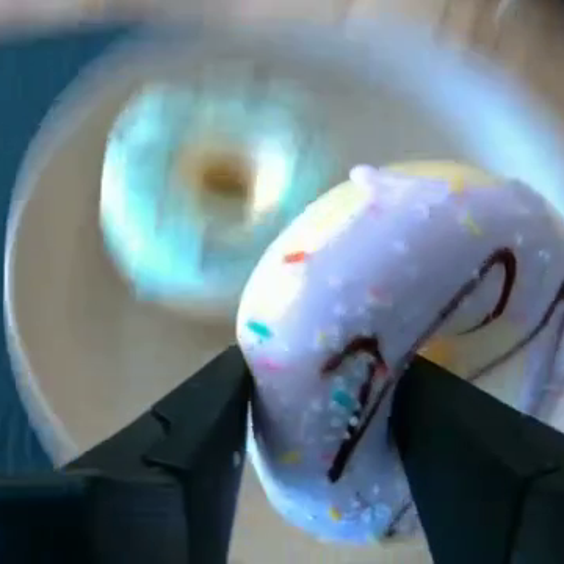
How far do the arm's fingertips sit from the pale green donut near (188, 196)? Answer in a sentence.
Distance from the claw tips to the pale green donut near (188, 196) is estimated at 79 millimetres.
In the robot's wrist image, does the tool tip move up or down to aim at the white iced donut near (404, 314)? Answer in a sentence.
In my own camera frame, to point at the white iced donut near (404, 314) I have to go up.
Test item: indicate whether the white iced donut near (404, 314) is located left or right of the gripper. Answer in a sentence.
From the hand's current position, the white iced donut near (404, 314) is to the right.
